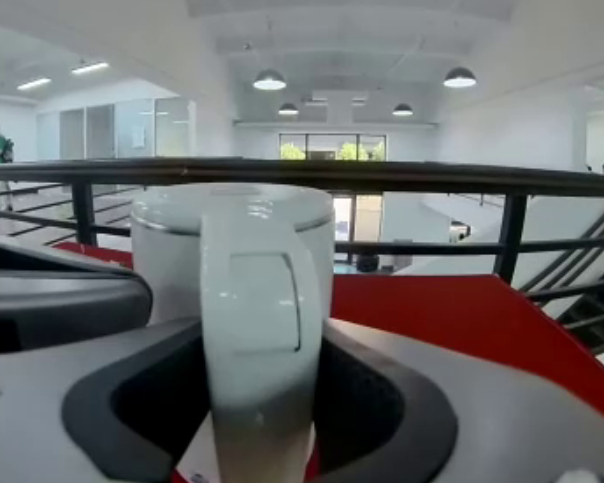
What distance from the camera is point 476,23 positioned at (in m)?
3.50

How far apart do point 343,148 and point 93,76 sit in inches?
259.85

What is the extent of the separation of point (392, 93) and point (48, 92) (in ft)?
29.83

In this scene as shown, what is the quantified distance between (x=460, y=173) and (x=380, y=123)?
696.3cm

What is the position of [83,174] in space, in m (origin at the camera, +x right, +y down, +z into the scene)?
(-0.712, -0.195, 0.676)

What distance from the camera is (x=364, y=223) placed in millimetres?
8729

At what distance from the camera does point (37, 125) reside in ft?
14.95

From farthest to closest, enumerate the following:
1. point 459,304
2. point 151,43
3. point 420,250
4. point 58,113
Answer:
point 58,113 > point 151,43 > point 420,250 > point 459,304

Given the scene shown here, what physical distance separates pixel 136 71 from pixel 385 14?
4.37 metres

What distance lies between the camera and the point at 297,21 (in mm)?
3946

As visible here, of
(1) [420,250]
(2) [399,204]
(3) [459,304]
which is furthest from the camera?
(2) [399,204]

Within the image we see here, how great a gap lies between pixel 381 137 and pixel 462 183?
7049mm

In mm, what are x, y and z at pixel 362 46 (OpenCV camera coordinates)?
(1378, -3892, 4547)

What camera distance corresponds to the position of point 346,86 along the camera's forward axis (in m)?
6.22

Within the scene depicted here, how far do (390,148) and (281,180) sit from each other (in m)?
7.27

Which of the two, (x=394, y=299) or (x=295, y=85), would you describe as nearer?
(x=394, y=299)

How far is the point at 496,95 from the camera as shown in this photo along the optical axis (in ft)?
13.43

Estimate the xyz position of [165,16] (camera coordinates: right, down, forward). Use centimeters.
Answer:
(-201.3, -339.8, 281.5)

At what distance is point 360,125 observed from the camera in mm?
6717

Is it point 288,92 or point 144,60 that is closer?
point 144,60

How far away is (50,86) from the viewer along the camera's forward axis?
4035mm

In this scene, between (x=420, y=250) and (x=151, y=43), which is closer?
(x=420, y=250)

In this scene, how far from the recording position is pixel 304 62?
554.1 centimetres
